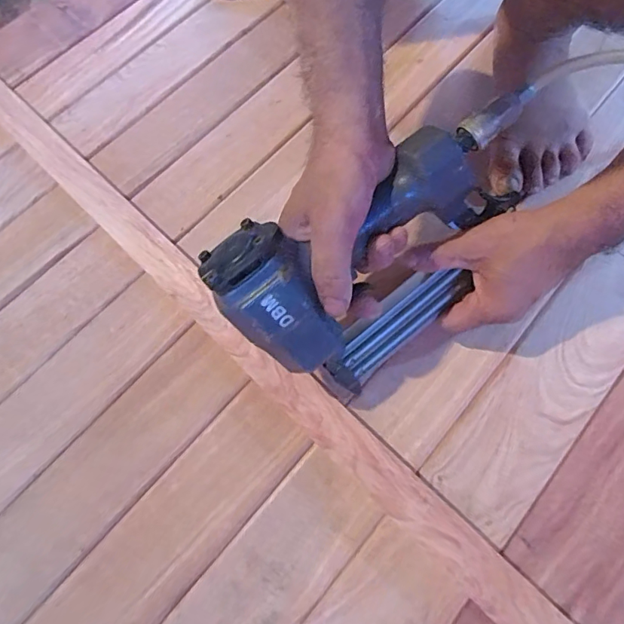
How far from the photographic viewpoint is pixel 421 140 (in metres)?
0.31

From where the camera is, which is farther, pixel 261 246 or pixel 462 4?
pixel 462 4

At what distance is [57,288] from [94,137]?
0.18 meters

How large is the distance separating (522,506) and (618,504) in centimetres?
7.2

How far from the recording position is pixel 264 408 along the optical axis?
41.7cm

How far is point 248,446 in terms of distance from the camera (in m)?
0.42

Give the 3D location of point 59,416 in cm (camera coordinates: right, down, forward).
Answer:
(-21.7, 8.3, 45.0)

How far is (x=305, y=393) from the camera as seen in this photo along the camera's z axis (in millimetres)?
401

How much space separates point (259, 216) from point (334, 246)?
0.656ft

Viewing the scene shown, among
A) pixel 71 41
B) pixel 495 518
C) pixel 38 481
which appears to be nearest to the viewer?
pixel 495 518

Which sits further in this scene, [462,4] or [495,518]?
[462,4]

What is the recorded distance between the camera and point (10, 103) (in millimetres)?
538

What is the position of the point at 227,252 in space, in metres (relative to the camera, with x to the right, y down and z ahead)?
(-0.054, -0.043, 0.314)

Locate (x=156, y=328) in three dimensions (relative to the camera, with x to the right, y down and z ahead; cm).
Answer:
(-14.1, 0.9, 45.6)

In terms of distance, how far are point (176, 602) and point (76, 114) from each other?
496 mm

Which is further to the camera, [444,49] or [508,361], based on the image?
[444,49]

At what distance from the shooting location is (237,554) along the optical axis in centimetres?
40.2

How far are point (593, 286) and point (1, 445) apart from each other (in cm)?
53.8

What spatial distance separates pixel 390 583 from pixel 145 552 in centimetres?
18.9

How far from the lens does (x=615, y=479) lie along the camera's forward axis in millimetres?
374

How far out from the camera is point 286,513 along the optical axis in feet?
1.33

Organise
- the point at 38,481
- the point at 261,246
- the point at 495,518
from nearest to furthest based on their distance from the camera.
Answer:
the point at 261,246 → the point at 495,518 → the point at 38,481

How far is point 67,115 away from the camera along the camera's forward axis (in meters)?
0.54
